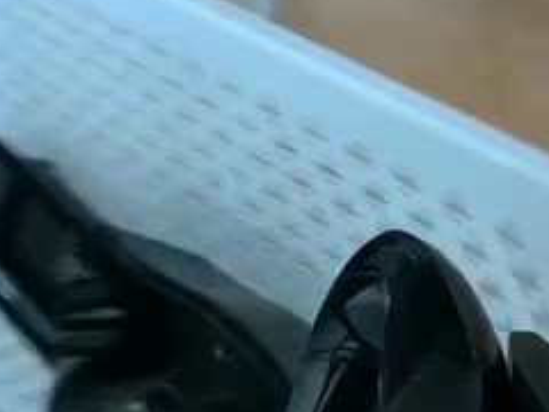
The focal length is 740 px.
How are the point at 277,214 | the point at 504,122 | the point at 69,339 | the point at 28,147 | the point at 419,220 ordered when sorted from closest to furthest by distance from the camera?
1. the point at 419,220
2. the point at 277,214
3. the point at 69,339
4. the point at 28,147
5. the point at 504,122

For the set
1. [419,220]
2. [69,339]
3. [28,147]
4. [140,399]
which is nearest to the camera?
[419,220]

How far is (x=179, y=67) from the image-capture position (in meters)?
0.239

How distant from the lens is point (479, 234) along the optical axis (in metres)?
0.180

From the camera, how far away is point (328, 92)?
20.2 cm

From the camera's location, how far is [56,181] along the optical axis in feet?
0.967

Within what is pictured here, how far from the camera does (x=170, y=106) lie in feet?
0.809

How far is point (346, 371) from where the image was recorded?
133 mm

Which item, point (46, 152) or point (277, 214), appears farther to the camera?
point (46, 152)

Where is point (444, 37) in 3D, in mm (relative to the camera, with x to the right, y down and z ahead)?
(80, -79, 344)

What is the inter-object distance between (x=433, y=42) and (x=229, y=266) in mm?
165

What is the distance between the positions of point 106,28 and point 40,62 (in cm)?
4.1

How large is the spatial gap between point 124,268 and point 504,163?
138 millimetres

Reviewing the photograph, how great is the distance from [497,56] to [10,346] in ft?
0.833

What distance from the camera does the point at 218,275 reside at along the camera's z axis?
0.246 m

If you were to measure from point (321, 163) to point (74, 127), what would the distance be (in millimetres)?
111

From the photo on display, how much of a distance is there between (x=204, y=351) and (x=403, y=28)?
0.193 meters

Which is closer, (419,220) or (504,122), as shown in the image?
(419,220)

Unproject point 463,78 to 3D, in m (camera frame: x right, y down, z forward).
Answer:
(0.089, -0.060, 0.343)

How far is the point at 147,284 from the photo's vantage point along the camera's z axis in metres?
0.249

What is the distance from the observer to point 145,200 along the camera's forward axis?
0.880 feet

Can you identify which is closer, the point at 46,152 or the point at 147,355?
the point at 147,355

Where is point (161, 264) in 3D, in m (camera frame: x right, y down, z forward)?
(-0.034, 0.019, 0.250)
